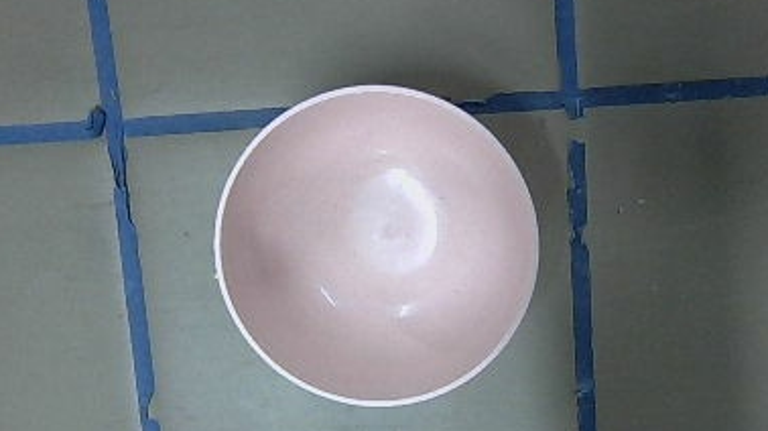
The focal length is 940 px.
i wonder if the pink bowl is wider than 10 inches
Write 1 for yes and 0 for no.
0
